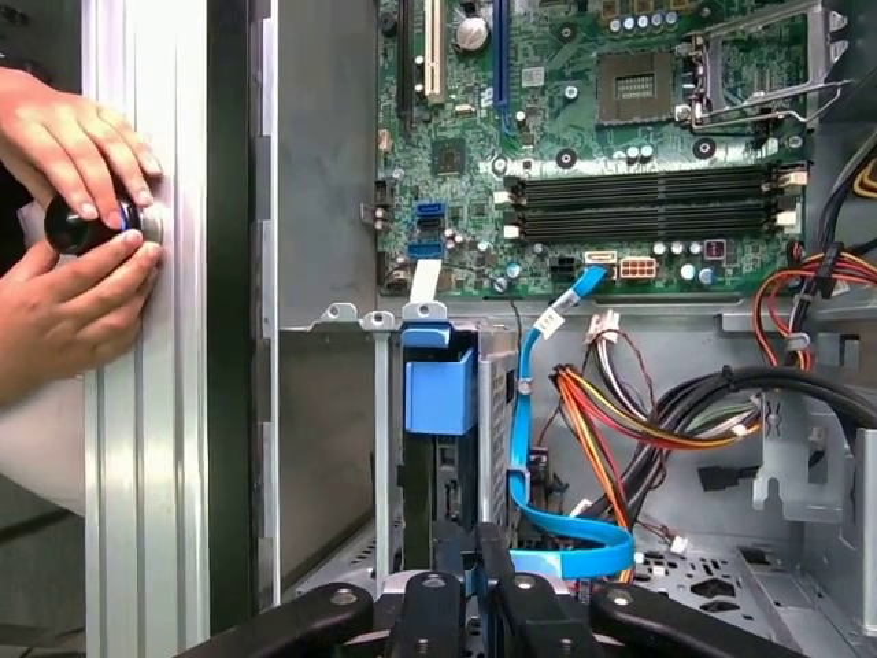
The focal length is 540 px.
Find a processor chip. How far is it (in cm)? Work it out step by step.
Position in the image: (635, 88)
Edges: (599, 88), (672, 88)
Span in the image = 672 - 599 = 73 px
Actual span ≈ 3.9 cm
Depth = focal length × actual span / span in the image = 540 × 3.9 / 73 = 28.8 cm
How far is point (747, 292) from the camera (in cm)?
29.5
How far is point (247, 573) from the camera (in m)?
0.200
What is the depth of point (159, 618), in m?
0.423
